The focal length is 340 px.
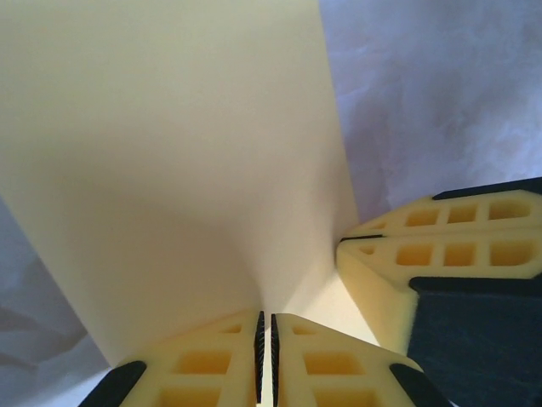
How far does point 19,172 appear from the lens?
2.79 inches

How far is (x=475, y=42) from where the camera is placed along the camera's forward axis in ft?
0.466

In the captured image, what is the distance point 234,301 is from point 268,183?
39mm

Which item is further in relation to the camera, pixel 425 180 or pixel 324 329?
pixel 425 180

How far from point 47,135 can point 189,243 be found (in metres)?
0.043

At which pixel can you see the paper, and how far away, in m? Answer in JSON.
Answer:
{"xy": [186, 152], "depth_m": 0.089}

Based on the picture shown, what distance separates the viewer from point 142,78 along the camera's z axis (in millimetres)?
80

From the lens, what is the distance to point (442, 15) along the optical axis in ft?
0.421

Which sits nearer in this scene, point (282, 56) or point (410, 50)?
point (282, 56)

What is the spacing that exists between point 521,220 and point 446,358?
42 mm

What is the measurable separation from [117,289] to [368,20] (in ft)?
0.370

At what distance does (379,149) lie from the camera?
12.6 cm

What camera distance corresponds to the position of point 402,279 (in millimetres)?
90

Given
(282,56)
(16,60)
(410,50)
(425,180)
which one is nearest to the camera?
(16,60)

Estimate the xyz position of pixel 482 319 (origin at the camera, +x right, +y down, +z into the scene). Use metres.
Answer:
(0.049, 0.027, 0.077)

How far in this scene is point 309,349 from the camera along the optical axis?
2.73 inches

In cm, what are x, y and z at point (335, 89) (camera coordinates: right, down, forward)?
(2.1, -3.7, 11.0)

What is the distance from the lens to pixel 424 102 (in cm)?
13.3
